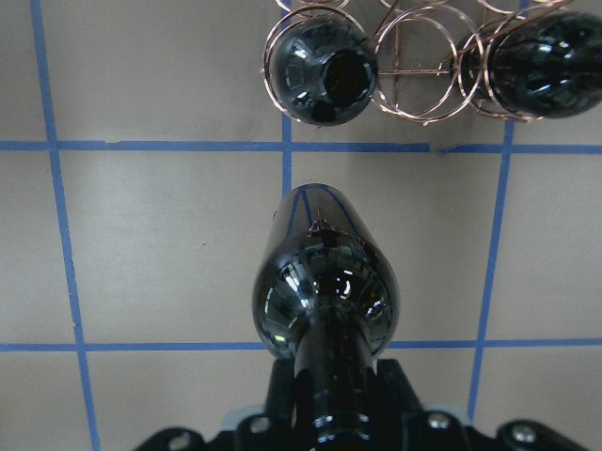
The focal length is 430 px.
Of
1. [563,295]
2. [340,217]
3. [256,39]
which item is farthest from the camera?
[563,295]

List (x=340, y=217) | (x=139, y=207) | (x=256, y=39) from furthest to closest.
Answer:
(x=139, y=207)
(x=256, y=39)
(x=340, y=217)

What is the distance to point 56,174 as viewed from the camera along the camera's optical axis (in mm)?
457

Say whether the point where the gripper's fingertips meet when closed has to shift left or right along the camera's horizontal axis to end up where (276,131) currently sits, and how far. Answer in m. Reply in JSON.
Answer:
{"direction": "left", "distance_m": 0.043}

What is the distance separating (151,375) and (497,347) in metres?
0.42

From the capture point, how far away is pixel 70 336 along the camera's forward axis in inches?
20.06

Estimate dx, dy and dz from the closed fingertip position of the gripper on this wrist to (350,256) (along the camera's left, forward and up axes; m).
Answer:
(-0.010, 0.044, 0.044)

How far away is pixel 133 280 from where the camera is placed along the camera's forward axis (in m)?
0.49

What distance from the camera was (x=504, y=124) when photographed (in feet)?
1.51

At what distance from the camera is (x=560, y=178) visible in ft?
1.57

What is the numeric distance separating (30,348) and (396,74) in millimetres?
519

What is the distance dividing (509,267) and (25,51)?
563mm

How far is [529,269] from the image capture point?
506 millimetres

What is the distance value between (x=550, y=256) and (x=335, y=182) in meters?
0.27

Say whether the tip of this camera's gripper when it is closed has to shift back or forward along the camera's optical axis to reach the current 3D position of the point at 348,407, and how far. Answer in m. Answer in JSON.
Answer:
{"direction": "back", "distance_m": 0.036}

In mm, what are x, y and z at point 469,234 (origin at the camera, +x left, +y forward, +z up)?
(-185, 492, -13)

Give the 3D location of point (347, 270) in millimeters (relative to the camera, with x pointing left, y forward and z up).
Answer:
(-19, 198, -22)

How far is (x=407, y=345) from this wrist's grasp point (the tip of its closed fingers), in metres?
0.40

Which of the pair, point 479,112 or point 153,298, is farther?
point 153,298

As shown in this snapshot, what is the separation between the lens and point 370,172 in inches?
18.46

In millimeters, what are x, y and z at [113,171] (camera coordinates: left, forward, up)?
(204, 459, 54)

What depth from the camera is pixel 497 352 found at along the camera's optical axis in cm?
53.5

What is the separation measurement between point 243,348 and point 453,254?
0.27 m

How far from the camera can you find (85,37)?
1.386 feet

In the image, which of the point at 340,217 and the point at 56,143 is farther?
the point at 56,143

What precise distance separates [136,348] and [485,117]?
47.3cm
